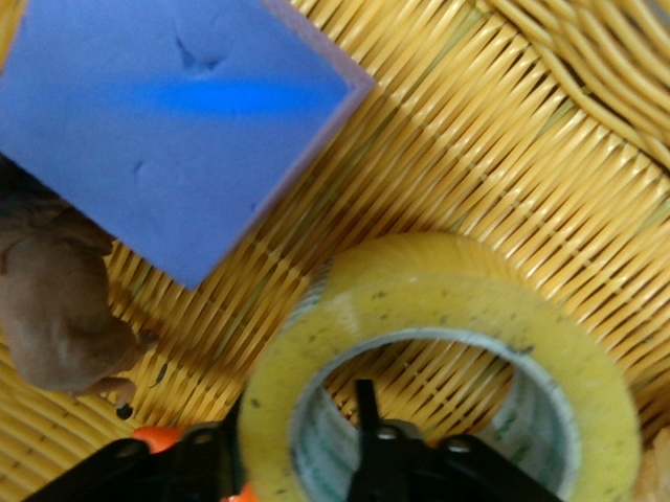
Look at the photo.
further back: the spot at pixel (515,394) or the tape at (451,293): The spot at pixel (515,394)
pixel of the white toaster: No white toaster visible
